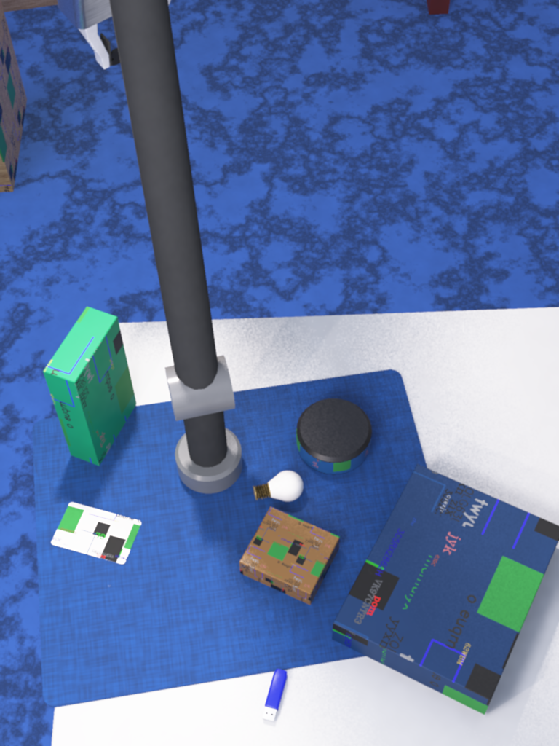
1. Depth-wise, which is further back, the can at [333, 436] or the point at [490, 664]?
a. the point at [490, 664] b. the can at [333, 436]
b. the can at [333, 436]
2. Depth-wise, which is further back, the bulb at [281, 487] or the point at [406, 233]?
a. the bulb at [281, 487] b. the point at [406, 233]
b. the point at [406, 233]
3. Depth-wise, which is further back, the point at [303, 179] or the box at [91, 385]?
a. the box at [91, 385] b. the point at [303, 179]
b. the point at [303, 179]
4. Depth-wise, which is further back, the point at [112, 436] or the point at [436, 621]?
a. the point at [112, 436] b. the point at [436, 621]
a. the point at [112, 436]
